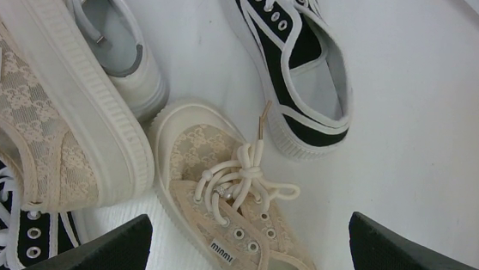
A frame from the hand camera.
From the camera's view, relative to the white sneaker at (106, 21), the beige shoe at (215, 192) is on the right.
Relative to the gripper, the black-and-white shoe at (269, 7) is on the right.
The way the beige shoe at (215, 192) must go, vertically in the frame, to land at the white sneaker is up.
